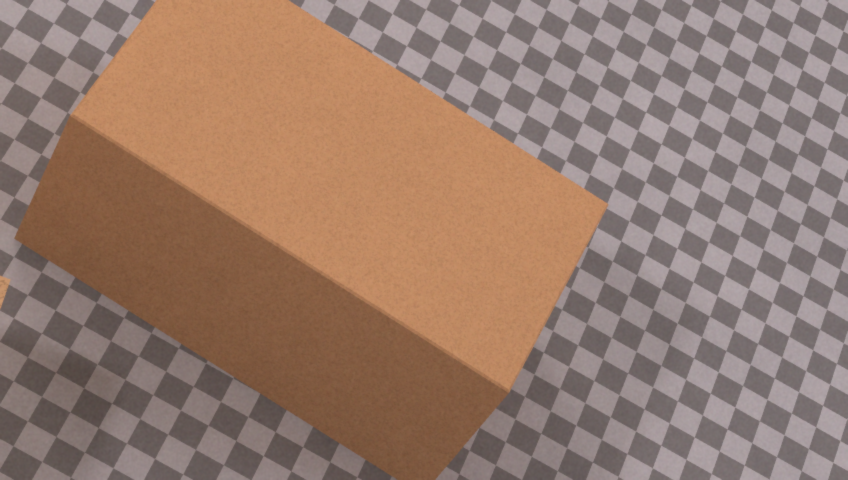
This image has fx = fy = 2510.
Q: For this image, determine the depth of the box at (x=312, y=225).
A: 917 millimeters.
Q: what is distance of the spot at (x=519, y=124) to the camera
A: 1096 millimeters.
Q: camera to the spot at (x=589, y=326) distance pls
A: 1054 millimeters.
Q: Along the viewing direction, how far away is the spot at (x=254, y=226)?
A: 907 millimeters.
